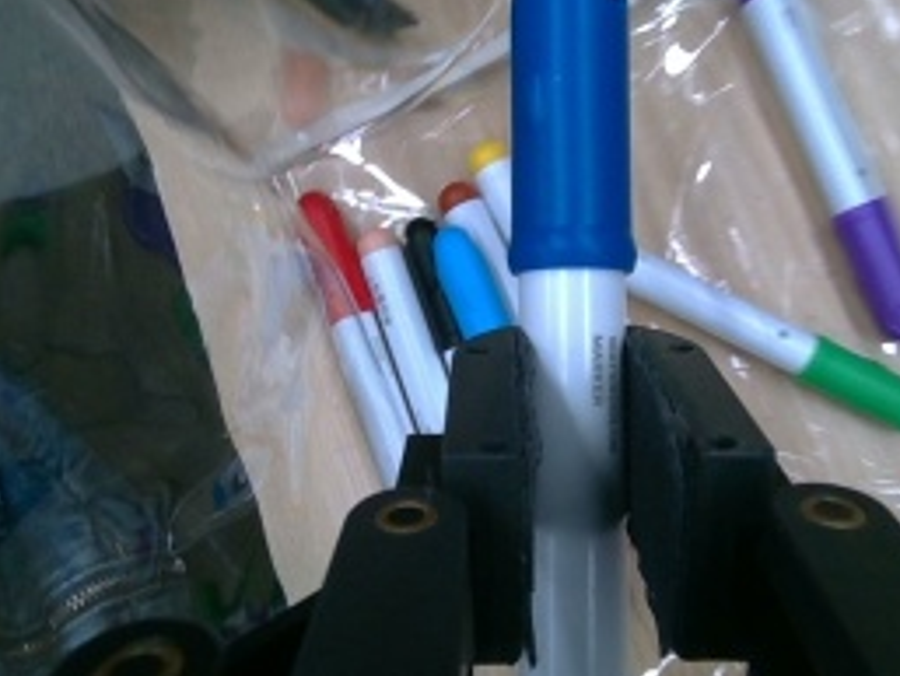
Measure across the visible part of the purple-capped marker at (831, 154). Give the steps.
True size ~ 1.8 cm
Edge pixels: (809, 164), (860, 142)
Apparent size = sqrt((860 - 809)**2 + (164 - 142)**2) = 56 px
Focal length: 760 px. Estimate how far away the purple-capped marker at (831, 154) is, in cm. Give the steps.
Distance = focal length * true size / apparent size = 760 * 1.8 / 56 = 24.4 cm
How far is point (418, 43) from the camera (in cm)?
27.9
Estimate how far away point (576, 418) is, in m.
0.104
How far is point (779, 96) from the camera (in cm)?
26.7
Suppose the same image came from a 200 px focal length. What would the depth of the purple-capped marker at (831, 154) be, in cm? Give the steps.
Distance = focal length * true size / apparent size = 200 * 1.8 / 56 = 6.4 cm
